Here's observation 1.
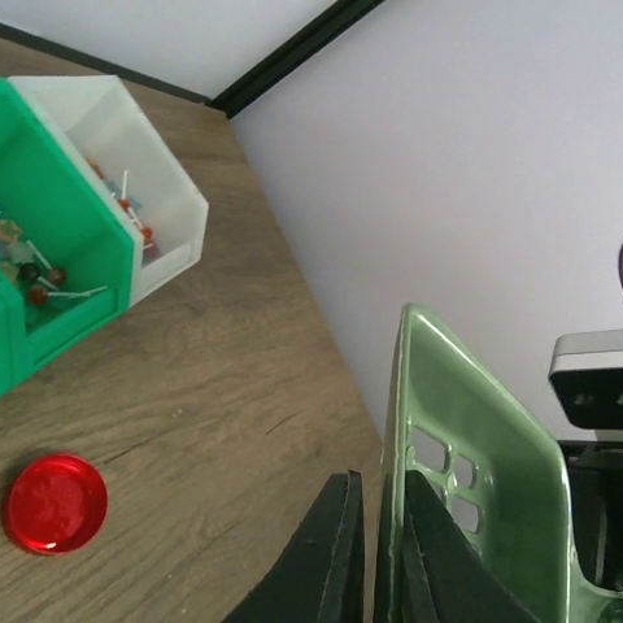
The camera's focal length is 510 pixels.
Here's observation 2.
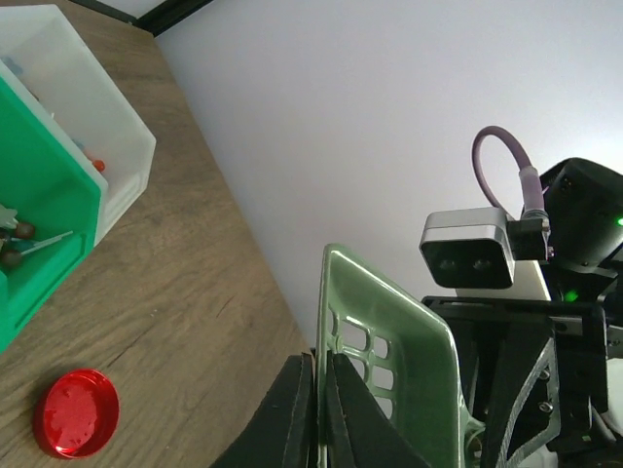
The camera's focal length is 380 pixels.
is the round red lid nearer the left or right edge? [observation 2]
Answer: left
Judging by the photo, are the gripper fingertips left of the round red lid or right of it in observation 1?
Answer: right
